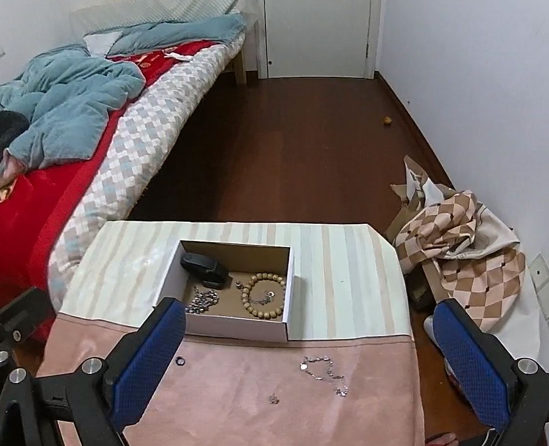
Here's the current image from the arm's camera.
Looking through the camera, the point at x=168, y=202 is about 129.4 cm away.
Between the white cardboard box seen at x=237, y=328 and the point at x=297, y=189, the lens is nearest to the white cardboard box seen at x=237, y=328.
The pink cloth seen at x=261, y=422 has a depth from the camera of 32.7 cm.
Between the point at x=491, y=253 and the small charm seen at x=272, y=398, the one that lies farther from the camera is the point at x=491, y=253.
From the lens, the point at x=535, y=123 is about 57.7 cm away.
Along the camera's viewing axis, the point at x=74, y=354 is 38.8 cm out.
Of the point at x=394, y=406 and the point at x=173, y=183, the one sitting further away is the point at x=173, y=183.
